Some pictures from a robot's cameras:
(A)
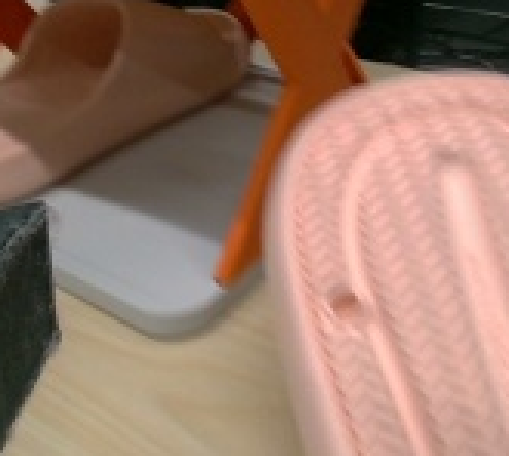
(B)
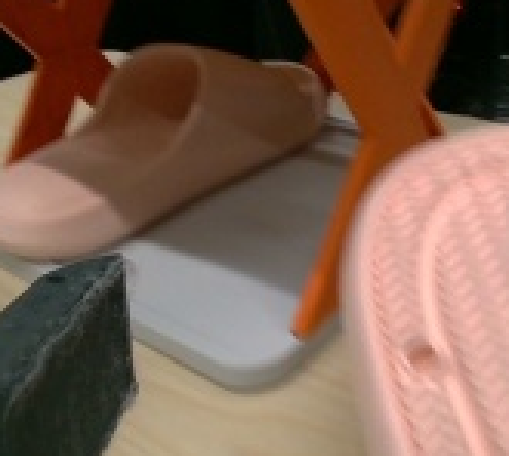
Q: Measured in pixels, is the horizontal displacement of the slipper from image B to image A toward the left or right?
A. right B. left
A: B
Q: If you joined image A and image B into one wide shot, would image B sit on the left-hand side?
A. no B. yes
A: B
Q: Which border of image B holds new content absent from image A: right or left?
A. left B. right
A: A
